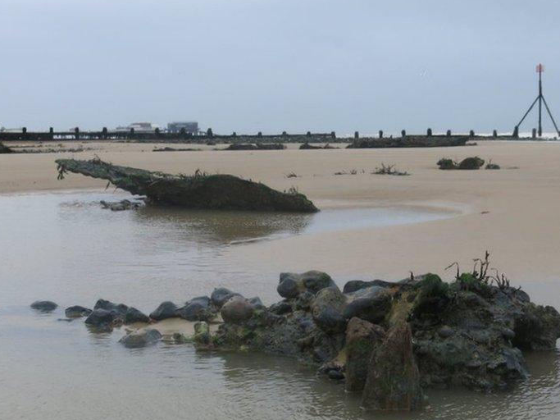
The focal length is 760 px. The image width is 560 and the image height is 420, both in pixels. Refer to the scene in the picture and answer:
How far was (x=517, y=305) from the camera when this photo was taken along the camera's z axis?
4.08m

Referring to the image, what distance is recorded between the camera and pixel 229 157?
2423 centimetres

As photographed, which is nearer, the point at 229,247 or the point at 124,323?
the point at 124,323

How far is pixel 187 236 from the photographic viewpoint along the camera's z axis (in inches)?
323

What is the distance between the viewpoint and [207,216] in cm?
1017

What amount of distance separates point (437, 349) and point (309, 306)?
0.88 meters

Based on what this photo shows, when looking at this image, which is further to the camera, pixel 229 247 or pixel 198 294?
pixel 229 247

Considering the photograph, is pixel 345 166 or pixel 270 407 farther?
pixel 345 166

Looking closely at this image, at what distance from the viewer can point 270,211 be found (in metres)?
10.7

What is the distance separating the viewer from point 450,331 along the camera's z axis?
148 inches

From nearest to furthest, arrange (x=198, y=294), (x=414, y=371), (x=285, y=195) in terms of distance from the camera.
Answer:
1. (x=414, y=371)
2. (x=198, y=294)
3. (x=285, y=195)

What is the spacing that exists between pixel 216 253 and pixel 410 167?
1257 cm

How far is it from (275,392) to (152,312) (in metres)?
1.47

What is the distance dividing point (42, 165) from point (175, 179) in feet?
33.0

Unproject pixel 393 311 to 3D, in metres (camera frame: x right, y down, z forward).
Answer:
(0.58, 0.52, 3.89)

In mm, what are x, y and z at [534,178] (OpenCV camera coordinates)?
(4769, -592, 14456)

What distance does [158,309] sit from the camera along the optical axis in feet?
15.3

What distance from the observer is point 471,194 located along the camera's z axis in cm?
1193

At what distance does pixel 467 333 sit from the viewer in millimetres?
3780

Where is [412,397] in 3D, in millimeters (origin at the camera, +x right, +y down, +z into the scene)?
(565, 798, 3253)

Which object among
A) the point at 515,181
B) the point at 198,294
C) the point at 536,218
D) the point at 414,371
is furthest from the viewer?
the point at 515,181

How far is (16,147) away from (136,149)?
5282 mm

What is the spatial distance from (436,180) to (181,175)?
221 inches
